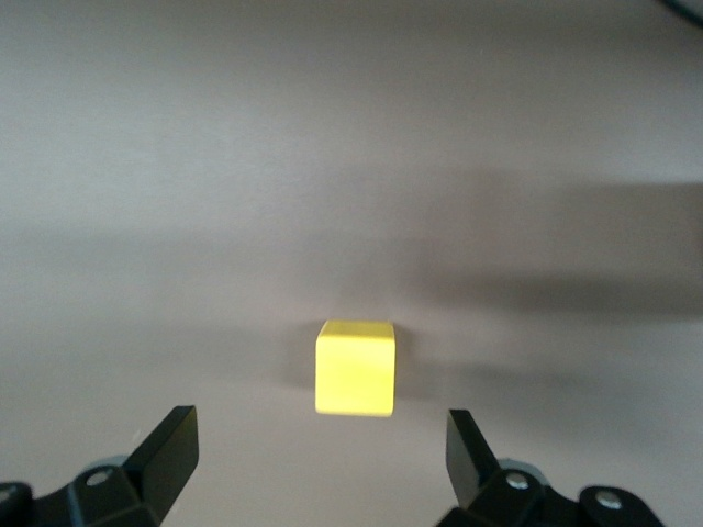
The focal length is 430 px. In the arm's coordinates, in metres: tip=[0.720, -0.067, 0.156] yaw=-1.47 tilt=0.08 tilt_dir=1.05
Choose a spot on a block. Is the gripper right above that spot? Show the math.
Block: at (355, 350)
Where the gripper would land: (346, 349)
Offset right in the picture ≈ 0.006 m
Offset up in the picture ≈ -0.001 m
Picture right, in the arm's axes = (cos(yaw), sin(yaw)) = (cos(-1.47), sin(-1.47)) = (0.101, -0.995)
Picture up, in the arm's axes = (-sin(yaw), cos(yaw)) = (0.995, 0.101)
Move = offset right * picture right + offset up * picture up = 0.006 * (0.101, -0.995) + (-0.001) * (0.995, 0.101) = (0.000, -0.006) m
Goal = tip + move = (0.720, -0.067) + (0.000, -0.006) = (0.720, -0.073) m
Length of the move = sqrt(0.000^2 + (-0.006)^2) = 0.006 m
Lined up (within 0.02 m)? 0.006 < 0.02, so yes
